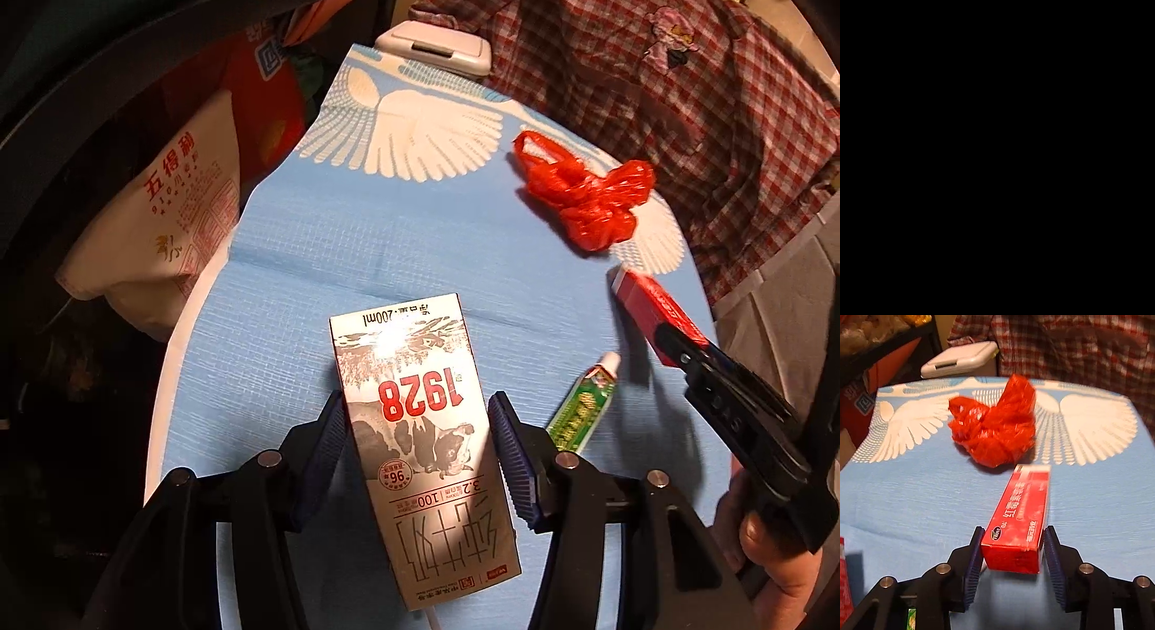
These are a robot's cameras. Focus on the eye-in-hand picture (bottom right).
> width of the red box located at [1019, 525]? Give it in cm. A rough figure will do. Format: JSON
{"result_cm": 3}
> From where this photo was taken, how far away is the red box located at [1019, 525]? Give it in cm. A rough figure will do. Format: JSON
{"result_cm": 12}
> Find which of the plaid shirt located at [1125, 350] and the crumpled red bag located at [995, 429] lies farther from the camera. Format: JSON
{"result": "plaid shirt"}
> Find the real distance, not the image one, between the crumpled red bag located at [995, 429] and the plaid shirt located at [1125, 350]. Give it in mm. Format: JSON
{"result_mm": 449}
